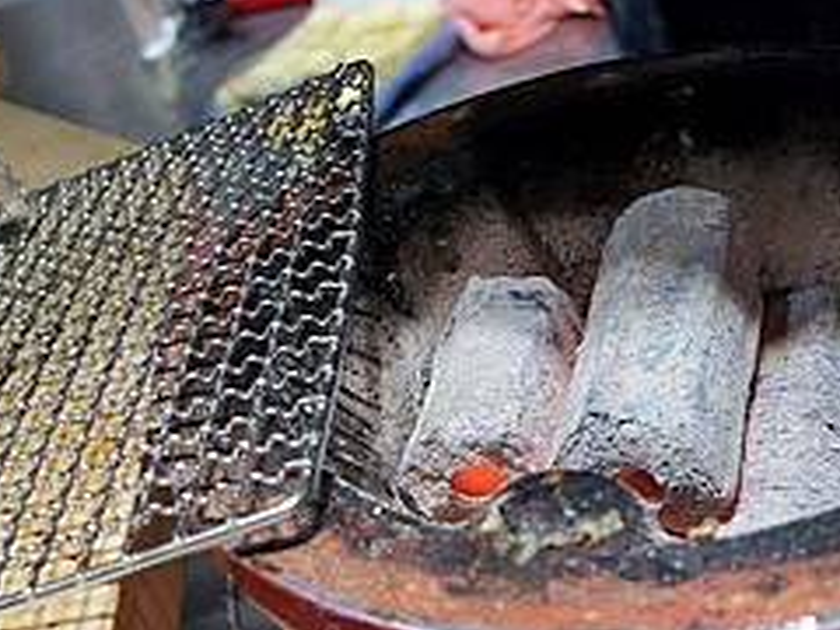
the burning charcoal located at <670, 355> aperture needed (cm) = 5.3
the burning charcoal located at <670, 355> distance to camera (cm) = 56.9
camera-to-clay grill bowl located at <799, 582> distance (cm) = 44.2
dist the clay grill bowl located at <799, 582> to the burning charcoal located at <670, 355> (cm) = 14.0
